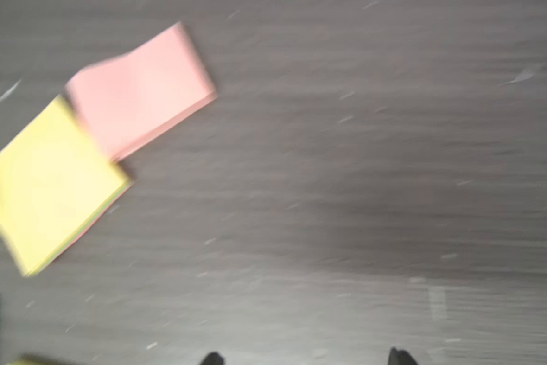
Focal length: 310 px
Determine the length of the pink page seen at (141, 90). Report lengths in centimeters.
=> 7.8 centimeters
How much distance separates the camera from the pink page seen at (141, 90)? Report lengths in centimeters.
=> 19.0 centimeters
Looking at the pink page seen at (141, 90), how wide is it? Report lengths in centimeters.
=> 5.2 centimeters
